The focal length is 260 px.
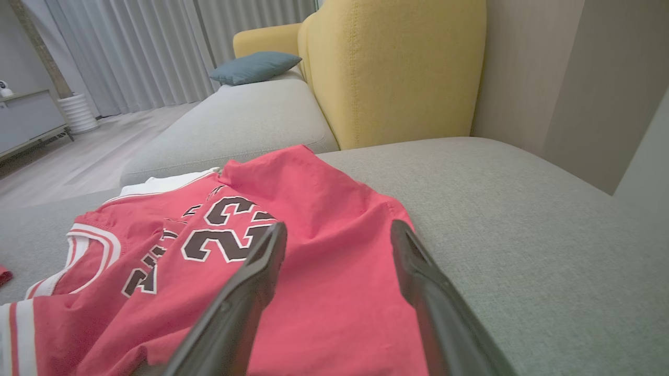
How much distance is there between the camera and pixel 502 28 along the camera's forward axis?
0.50 metres

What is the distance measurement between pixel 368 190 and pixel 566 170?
47.3cm

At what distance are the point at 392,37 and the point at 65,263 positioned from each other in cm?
59.5

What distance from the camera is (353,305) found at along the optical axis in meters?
0.20

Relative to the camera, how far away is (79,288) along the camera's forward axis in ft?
0.75

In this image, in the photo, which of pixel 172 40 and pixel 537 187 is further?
pixel 172 40

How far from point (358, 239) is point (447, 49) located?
18.82 inches

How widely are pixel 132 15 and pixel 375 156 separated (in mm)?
3956

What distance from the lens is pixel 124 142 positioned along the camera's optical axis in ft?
6.90

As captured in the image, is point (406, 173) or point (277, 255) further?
point (406, 173)

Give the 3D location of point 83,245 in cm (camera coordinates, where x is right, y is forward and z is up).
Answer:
(-29.4, 29.1, -4.2)

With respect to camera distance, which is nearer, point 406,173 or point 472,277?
point 472,277

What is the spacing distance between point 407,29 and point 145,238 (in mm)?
541

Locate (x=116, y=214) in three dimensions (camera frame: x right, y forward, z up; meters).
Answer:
(-0.271, 0.314, -0.007)

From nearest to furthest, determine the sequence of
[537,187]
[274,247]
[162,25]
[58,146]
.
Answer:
[274,247], [537,187], [58,146], [162,25]

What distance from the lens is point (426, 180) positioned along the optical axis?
0.34 meters

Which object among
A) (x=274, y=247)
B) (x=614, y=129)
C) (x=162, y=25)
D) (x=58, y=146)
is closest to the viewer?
(x=274, y=247)

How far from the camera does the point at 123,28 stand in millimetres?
2837

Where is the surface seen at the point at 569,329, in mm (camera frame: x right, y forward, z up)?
(158, 167, -82)

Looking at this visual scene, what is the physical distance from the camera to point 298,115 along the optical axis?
31.41 inches

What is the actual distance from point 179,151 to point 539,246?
2.395 ft

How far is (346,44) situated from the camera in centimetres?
50.7

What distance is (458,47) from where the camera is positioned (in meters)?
0.50
